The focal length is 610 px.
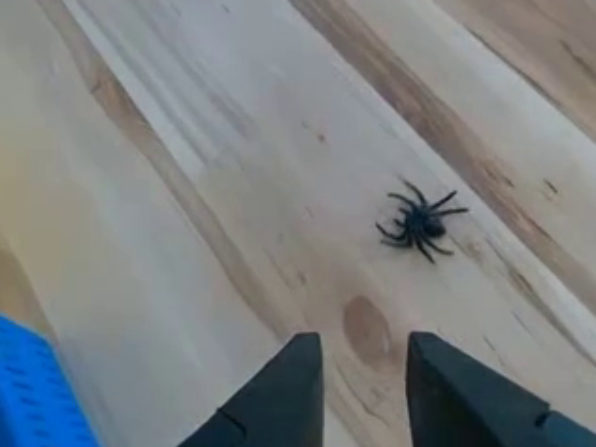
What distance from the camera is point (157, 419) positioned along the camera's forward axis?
0.254 metres

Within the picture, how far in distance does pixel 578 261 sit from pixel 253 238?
128 millimetres

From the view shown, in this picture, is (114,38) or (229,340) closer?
(229,340)

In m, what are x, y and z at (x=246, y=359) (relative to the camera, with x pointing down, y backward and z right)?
(0.055, -0.248, -0.021)

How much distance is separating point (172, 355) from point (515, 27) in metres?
0.196

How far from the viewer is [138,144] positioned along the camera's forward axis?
29.9 centimetres

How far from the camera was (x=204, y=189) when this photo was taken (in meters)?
0.279

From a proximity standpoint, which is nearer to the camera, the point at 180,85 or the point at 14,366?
the point at 14,366

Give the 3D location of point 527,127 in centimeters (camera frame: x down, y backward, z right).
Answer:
(-3.7, -23.5, 8.8)

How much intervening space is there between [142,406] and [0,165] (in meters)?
0.158

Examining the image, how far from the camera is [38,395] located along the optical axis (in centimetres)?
23.8

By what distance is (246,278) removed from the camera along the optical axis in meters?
0.258

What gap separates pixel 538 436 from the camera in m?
0.066

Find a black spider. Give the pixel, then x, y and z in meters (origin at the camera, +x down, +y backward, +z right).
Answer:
(417, 221), at (-0.001, -0.238, 0.047)

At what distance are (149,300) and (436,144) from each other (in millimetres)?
140

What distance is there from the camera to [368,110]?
0.858 feet

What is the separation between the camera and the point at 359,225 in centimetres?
24.8
